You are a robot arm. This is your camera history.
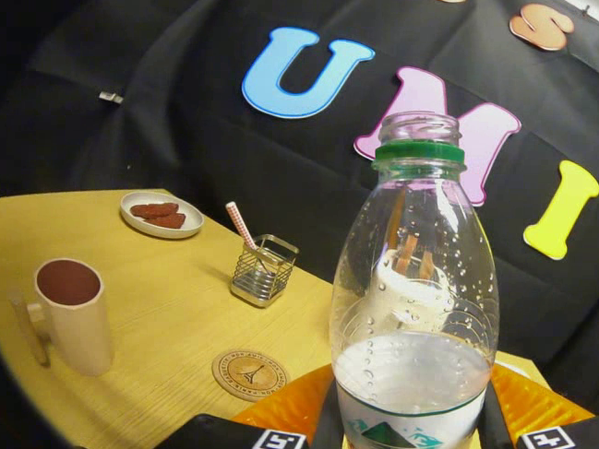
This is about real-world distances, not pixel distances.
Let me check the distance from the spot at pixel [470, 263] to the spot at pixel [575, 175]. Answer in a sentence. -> The distance separating the spot at pixel [470, 263] and the spot at pixel [575, 175] is roughly 775 mm.
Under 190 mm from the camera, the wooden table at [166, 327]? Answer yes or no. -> no
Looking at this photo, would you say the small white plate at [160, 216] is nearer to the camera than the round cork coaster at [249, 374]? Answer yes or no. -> no
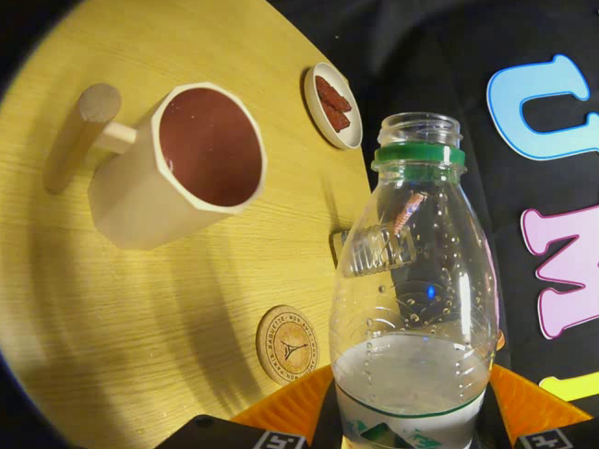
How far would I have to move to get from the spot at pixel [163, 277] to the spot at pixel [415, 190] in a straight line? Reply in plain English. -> Straight-line distance, the spot at pixel [163, 277] to the spot at pixel [415, 190]: 209 mm.
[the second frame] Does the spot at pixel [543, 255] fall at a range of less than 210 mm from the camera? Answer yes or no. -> no
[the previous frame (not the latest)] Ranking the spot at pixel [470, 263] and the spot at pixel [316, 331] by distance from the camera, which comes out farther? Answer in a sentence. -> Comparing how far the spot at pixel [470, 263] and the spot at pixel [316, 331] are from the camera, the farther is the spot at pixel [316, 331].
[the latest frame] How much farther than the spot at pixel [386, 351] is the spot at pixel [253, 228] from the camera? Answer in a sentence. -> From the camera, the spot at pixel [253, 228] is more distant than the spot at pixel [386, 351] by 245 mm.
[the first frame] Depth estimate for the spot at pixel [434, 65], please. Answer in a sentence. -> The distance from the camera to the spot at pixel [434, 65] is 621 mm.
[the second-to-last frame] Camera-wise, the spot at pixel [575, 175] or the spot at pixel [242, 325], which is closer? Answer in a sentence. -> Of the spot at pixel [242, 325] and the spot at pixel [575, 175], the one nearer the lens is the spot at pixel [242, 325].
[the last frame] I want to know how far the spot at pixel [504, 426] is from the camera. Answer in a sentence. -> The camera depth at the spot at pixel [504, 426] is 58 mm.
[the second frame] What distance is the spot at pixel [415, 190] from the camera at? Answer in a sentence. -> The camera sees the spot at pixel [415, 190] at a depth of 89 mm.
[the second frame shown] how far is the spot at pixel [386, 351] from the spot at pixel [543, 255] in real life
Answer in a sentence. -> The distance separating the spot at pixel [543, 255] and the spot at pixel [386, 351] is roughly 642 mm.
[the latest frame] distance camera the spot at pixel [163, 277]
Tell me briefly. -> The spot at pixel [163, 277] sits 223 mm from the camera.
